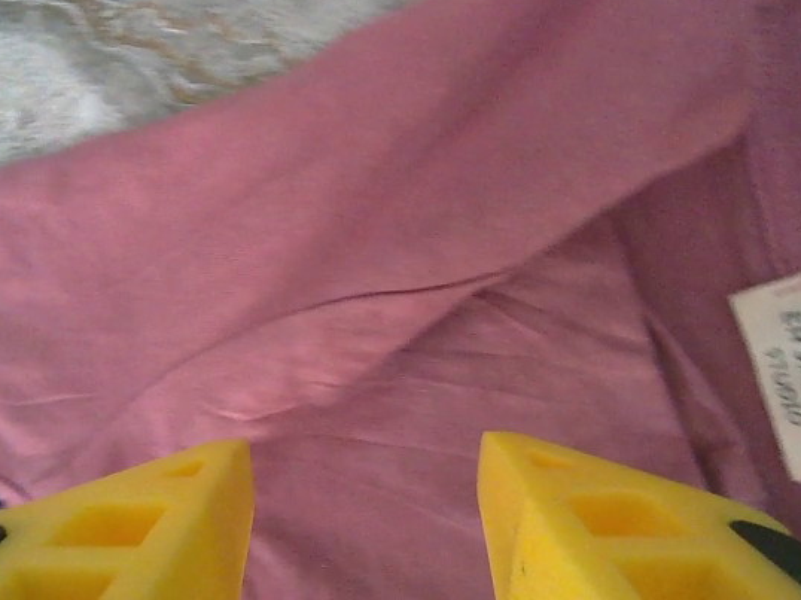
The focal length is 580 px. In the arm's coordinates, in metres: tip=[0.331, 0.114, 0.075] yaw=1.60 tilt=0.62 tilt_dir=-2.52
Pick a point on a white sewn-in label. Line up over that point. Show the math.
White sewn-in label: at (789, 377)
Going straight down, the gripper lands at: (447, 395)
Gap right in the image ≈ 0.073 m
Gap up in the image ≈ 0.007 m
Image right, in the arm's axes = (cos(yaw), sin(yaw)) = (cos(1.60), sin(1.60)) = (-0.029, 1.000)
Image up, in the arm's axes = (-sin(yaw), cos(yaw)) = (-1.000, -0.029)
Move = gap right * image right + gap up * image up = 0.073 * (-0.029, 1.000) + 0.007 * (-1.000, -0.029) = (-0.009, 0.073) m
Goal = tip + move = (0.331, 0.114) + (-0.009, 0.073) = (0.322, 0.187) m
Length of the move = sqrt((-0.009)^2 + 0.073^2) = 0.074 m
Lined up already (within 0.02 m)? 0.074 >= 0.02, so no
